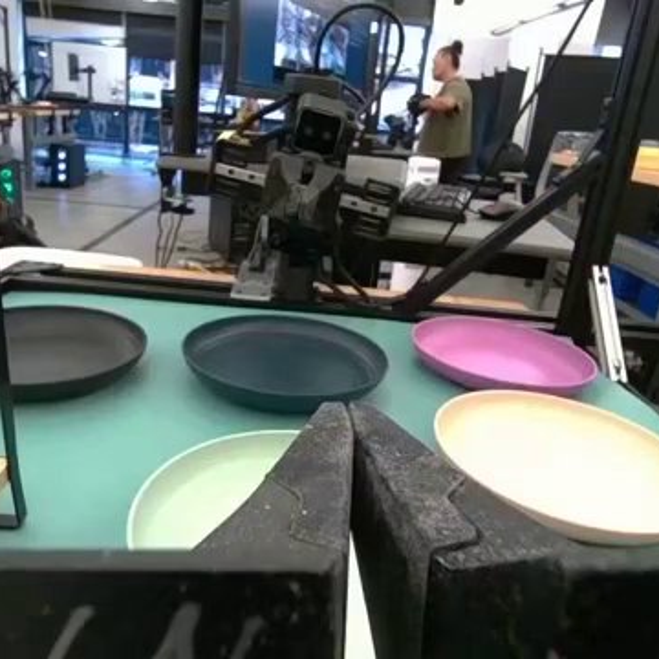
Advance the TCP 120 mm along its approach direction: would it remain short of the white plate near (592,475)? yes
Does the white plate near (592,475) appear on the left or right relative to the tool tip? right
